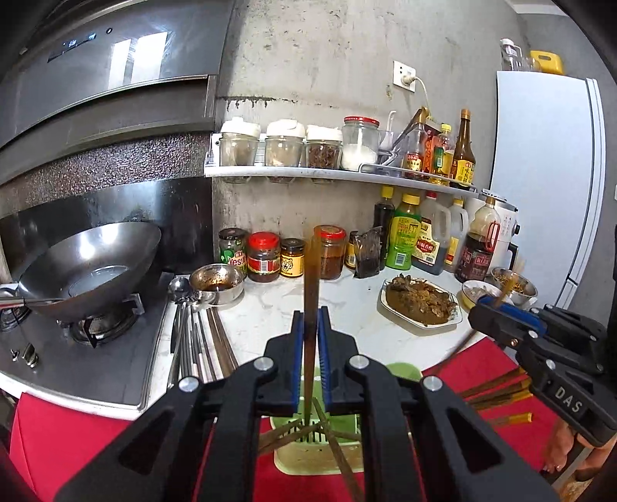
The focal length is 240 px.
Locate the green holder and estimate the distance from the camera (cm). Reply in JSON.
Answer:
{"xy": [320, 452], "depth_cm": 15.2}

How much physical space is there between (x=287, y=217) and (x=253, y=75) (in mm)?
385

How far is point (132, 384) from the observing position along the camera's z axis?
0.258 meters

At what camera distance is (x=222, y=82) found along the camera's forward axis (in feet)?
1.368

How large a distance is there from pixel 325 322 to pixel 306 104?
0.573 m

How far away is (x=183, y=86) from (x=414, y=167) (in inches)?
24.07

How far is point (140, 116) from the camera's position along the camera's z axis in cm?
36.2

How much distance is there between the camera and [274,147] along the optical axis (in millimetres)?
446

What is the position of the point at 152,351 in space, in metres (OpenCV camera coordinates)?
(-0.273, 0.160, 0.331)

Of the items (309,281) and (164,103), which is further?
(164,103)

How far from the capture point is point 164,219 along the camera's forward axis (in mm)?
515

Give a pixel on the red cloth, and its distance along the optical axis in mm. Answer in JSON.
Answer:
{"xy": [478, 371], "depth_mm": 336}

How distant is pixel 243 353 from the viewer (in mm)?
379

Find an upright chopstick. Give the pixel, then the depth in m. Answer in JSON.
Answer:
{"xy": [311, 294], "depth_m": 0.106}

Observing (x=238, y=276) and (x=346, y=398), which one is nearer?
(x=346, y=398)

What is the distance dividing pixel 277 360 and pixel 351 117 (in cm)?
53.8

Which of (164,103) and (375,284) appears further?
(375,284)

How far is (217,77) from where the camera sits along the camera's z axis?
37.0 centimetres

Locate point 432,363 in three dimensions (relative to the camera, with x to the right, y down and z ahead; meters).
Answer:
(0.233, 0.194, 0.372)

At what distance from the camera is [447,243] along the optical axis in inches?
26.62
